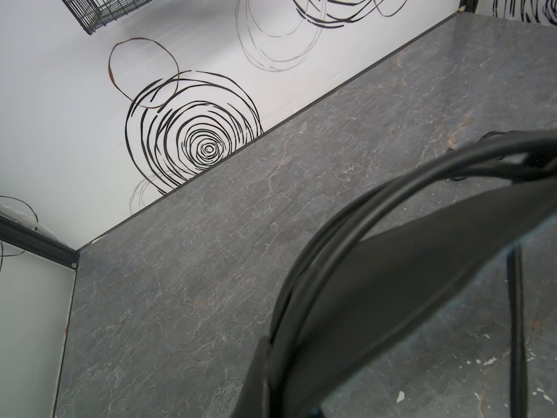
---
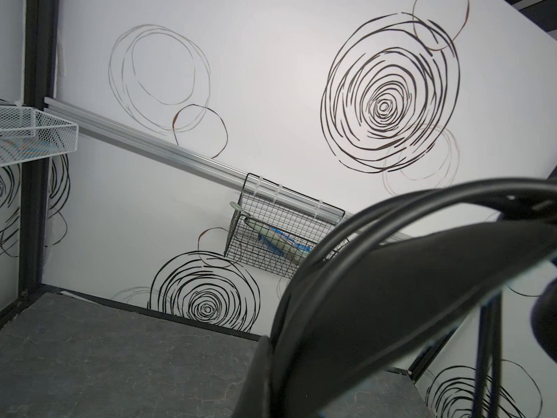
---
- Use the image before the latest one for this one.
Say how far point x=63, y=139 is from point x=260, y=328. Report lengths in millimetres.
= 514
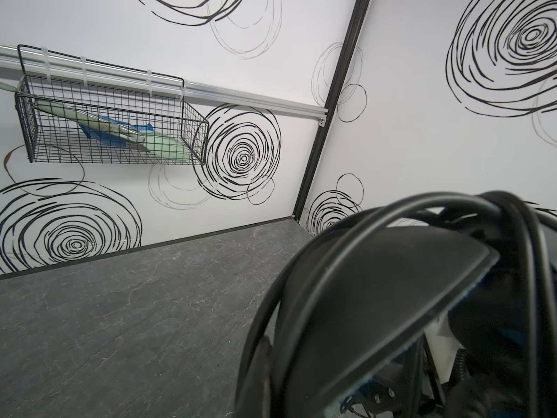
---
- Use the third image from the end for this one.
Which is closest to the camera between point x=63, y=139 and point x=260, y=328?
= point x=260, y=328
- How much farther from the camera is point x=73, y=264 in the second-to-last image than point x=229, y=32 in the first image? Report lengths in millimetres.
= 140
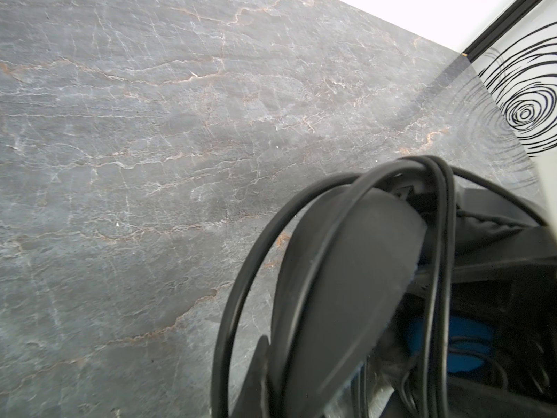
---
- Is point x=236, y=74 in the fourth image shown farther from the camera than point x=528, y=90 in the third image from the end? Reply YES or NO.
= NO
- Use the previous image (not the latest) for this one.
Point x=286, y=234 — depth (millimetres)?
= 900
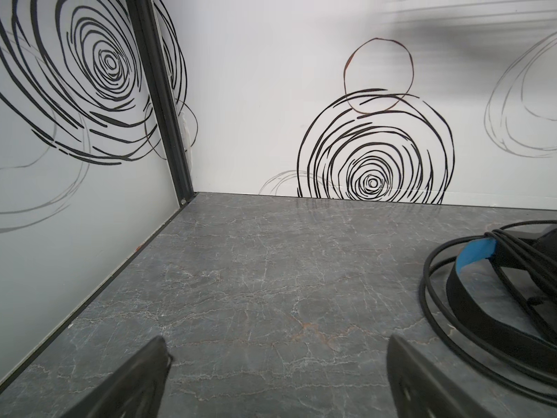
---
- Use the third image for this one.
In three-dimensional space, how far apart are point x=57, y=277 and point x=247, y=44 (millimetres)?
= 696
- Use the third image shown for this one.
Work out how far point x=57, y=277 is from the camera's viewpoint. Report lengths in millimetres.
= 532
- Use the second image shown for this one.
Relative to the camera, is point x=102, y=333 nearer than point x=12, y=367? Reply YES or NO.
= NO
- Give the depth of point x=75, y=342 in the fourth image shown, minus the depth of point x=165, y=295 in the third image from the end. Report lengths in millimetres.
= -431
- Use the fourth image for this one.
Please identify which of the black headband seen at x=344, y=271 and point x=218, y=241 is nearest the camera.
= black headband seen at x=344, y=271
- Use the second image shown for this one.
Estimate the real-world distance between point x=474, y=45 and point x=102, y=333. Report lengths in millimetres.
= 1030
